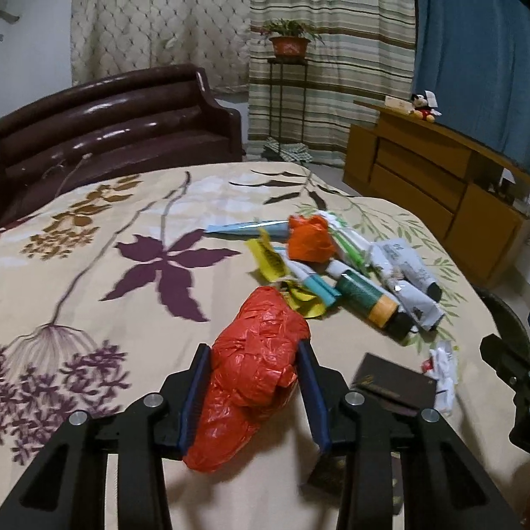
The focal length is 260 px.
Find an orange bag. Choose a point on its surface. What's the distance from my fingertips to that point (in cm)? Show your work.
Where the fingertips would meet: pixel (252, 354), depth ≈ 13.1 cm
Orange bag: pixel (308, 237), depth ≈ 21.4 cm
Ahead = object depth - fingertip depth = 21.4 - 13.1 = 8.3 cm
Right of the fingertips ≈ 4.7 cm
Down from the fingertips ≈ -7.5 cm
Distance = √(ahead² + right² + down²) = √(8.3² + 4.7² + (-7.5)²) = 12.1 cm
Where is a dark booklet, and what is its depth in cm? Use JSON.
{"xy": [394, 382], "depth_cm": 13.0}
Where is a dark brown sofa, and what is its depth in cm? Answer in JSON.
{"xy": [113, 127], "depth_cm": 152.9}
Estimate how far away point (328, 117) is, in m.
1.806
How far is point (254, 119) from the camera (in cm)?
200.8
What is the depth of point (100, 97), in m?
1.370
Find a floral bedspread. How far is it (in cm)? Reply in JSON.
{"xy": [78, 276], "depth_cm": 22.1}
